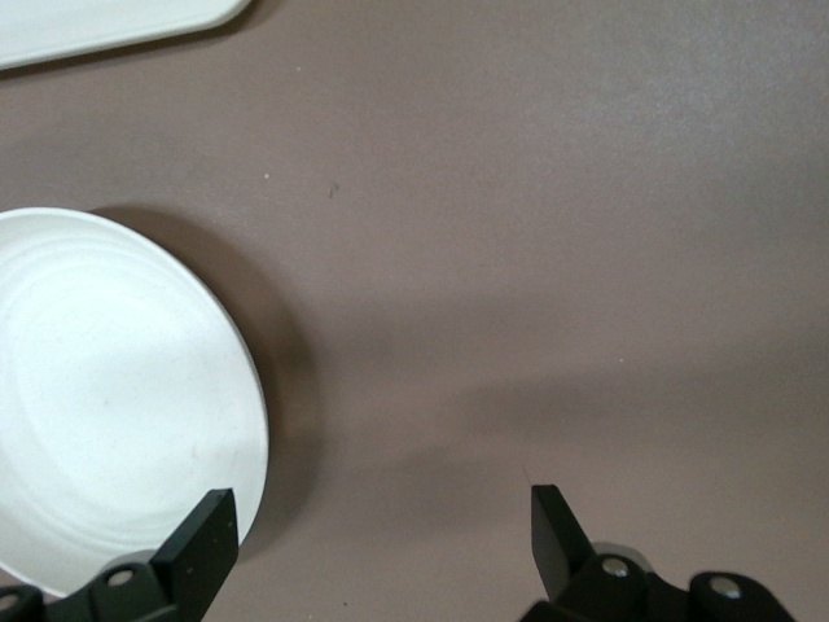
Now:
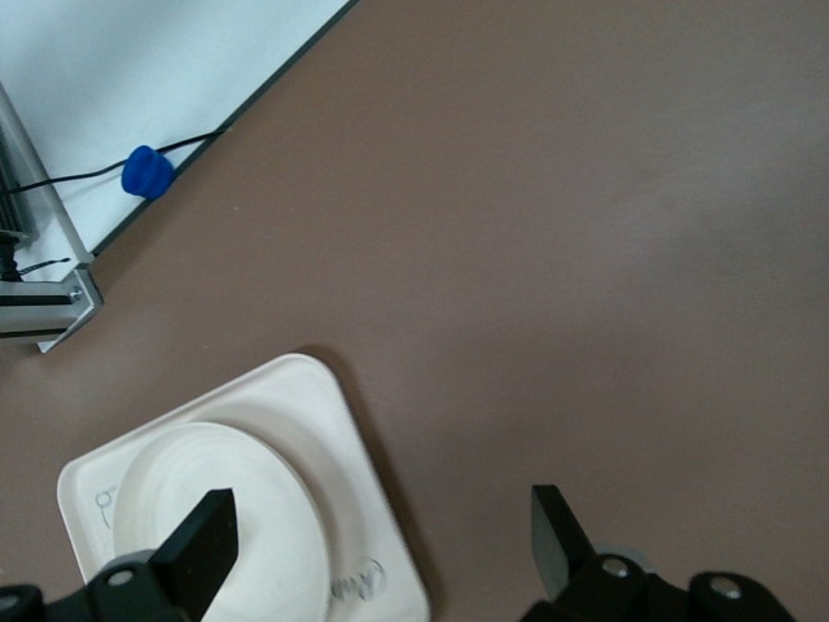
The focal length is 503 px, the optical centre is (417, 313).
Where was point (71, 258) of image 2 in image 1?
out of view
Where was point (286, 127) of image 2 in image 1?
out of view
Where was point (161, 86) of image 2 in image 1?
out of view
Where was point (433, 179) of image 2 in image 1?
out of view
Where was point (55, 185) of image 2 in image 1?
out of view
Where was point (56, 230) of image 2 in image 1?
out of view
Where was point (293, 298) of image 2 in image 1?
out of view
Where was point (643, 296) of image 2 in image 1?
out of view
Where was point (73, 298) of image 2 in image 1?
out of view
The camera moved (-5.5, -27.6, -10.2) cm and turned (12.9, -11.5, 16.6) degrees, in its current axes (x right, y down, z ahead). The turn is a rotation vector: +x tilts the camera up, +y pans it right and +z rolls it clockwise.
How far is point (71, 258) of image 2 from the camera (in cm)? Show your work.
Same point in image 1: out of view, so can't triangulate
Estimated depth ≈ 42.2 cm
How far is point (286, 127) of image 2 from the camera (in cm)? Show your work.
Same point in image 1: out of view, so can't triangulate
Estimated depth ≈ 36.2 cm
